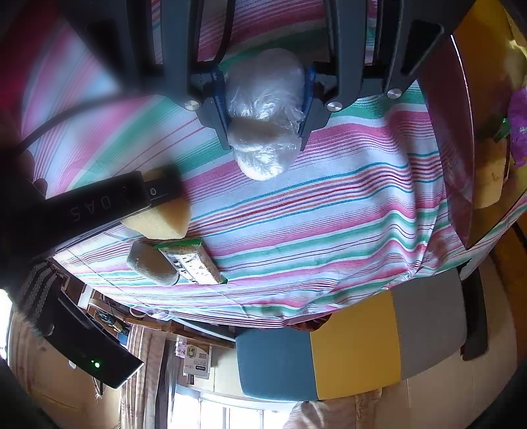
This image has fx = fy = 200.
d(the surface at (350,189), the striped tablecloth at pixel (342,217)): 3.7 cm
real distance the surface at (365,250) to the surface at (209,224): 18.3 cm
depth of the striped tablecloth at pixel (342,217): 18.1 cm
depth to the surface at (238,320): 41.0 cm
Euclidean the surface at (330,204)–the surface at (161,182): 13.8 cm
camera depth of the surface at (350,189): 15.5 cm
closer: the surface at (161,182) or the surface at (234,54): the surface at (234,54)
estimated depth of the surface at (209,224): 19.7 cm
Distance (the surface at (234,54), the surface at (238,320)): 48.9 cm
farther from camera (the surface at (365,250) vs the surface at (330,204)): the surface at (365,250)
